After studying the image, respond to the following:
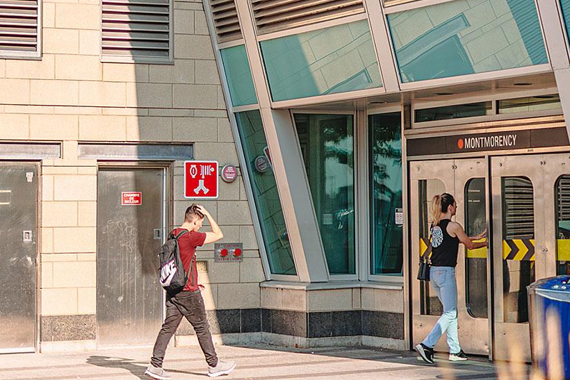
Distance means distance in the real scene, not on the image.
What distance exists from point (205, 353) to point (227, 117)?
14.0 ft

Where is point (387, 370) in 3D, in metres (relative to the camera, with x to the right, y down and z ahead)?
(1.11, 1.95, 12.79)

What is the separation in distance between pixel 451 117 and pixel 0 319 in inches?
233

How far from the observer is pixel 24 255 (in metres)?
14.6

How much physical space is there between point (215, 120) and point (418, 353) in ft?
13.6

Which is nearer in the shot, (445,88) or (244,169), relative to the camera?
(445,88)

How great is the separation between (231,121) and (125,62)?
1.58 metres

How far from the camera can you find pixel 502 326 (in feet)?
43.3

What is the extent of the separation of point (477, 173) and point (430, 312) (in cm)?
188

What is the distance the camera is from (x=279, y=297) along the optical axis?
1537 centimetres

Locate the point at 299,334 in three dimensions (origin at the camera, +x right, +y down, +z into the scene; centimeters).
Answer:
(18, 183, 1504)

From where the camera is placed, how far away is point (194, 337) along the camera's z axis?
15405 mm

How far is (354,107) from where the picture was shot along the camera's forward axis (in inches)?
596

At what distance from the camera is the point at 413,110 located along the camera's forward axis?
566 inches

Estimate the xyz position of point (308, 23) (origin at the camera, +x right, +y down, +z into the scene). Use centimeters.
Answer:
(27, -196, 1408)

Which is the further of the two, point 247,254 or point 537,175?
point 247,254

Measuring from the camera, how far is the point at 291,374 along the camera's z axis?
41.2 feet

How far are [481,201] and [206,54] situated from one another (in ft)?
13.9

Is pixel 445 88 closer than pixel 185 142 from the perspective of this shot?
Yes

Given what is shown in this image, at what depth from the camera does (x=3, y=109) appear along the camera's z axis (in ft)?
47.4

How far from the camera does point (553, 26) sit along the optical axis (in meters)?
11.0
